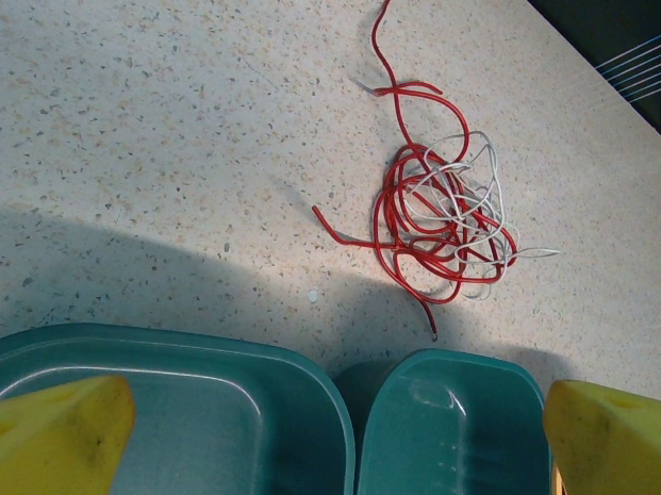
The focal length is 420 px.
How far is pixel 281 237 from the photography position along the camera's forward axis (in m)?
0.260

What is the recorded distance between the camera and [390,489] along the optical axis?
0.892 ft

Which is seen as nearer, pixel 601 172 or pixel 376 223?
pixel 376 223

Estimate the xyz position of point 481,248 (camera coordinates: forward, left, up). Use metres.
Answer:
(0.372, -0.136, -0.001)

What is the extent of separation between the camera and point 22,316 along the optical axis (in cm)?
18.1

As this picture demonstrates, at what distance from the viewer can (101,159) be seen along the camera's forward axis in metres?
0.209

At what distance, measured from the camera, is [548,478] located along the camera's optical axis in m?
0.267

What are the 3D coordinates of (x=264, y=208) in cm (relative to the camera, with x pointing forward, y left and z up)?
(25.7, 4.1, 2.4)

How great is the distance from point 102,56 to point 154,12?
0.044 meters

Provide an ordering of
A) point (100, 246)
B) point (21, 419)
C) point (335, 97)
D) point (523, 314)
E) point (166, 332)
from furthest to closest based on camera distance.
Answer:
point (523, 314) → point (335, 97) → point (100, 246) → point (166, 332) → point (21, 419)

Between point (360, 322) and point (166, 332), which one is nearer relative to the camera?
point (166, 332)

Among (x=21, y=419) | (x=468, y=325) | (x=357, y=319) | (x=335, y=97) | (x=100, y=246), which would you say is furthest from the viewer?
(x=468, y=325)

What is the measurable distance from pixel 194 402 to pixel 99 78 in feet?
0.575

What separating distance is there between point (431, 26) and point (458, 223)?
197 mm

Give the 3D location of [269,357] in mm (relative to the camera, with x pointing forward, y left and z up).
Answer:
(172, 25, -46)

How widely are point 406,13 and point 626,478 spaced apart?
1.266 feet

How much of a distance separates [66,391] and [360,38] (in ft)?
1.055

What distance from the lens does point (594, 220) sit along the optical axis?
51.1 centimetres

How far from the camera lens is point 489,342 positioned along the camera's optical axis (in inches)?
14.11

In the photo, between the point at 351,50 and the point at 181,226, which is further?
the point at 351,50

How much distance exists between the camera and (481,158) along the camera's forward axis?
15.53 inches

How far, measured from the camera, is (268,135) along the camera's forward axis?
266 mm

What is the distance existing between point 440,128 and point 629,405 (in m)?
0.323
